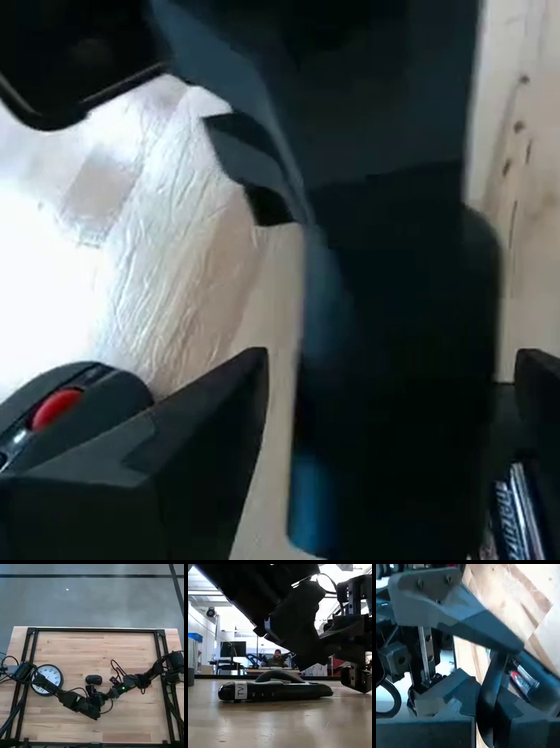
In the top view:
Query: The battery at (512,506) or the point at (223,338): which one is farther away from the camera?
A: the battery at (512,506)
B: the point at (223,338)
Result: B
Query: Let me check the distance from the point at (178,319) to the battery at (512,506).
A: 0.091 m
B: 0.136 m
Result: B
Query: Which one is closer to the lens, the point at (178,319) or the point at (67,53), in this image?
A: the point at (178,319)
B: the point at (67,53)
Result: B
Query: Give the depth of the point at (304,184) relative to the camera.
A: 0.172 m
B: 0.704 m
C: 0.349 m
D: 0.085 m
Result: D
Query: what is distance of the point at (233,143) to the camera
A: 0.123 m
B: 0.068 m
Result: A
